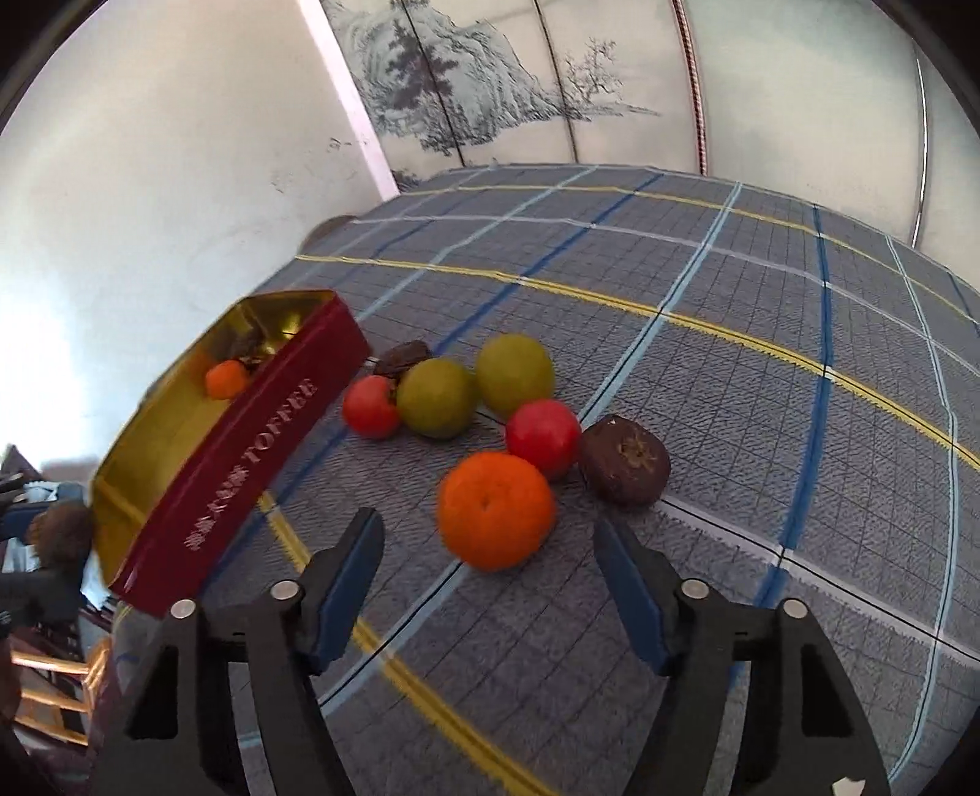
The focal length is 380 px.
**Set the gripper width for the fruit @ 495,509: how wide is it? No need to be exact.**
The fruit @ 495,509 measures 4 cm across.

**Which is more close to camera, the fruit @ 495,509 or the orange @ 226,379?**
The fruit @ 495,509 and the orange @ 226,379 differ in depth, and the closer of them is the fruit.

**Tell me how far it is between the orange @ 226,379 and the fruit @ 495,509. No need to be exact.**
The 3D distance between the orange @ 226,379 and the fruit @ 495,509 comes to 25 cm.

